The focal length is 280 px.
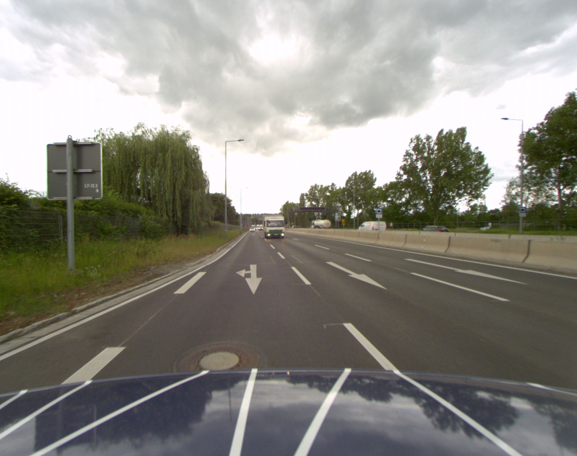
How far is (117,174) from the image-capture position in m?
21.7

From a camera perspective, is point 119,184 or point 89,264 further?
point 119,184

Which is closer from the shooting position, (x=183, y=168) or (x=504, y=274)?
(x=504, y=274)

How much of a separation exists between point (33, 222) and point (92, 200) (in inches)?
143

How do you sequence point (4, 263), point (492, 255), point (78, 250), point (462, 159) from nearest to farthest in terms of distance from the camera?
point (4, 263)
point (78, 250)
point (492, 255)
point (462, 159)

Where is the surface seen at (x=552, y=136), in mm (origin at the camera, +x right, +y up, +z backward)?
(16787, 5864, -20250)

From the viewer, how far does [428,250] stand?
14.4 m

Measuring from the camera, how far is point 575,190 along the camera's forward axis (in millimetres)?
34585

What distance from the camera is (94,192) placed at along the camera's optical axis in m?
7.83

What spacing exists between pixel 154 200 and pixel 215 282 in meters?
18.6

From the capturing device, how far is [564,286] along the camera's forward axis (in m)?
7.23

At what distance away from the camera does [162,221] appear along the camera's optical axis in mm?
20979

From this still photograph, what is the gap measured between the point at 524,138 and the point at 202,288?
34679mm

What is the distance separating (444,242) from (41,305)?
14.7 metres

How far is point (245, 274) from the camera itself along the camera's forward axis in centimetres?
960

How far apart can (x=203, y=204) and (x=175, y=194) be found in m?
2.62

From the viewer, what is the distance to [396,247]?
666 inches

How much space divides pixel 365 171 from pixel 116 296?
77.3m

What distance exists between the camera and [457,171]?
4784cm

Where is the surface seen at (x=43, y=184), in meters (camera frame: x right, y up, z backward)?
(-7.57, 1.36, -7.62)

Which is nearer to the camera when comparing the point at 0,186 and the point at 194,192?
the point at 0,186

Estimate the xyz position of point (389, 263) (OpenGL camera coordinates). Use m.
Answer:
(3.80, -1.40, -11.34)

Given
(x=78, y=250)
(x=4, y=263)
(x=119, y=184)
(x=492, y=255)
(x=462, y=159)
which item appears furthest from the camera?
(x=462, y=159)
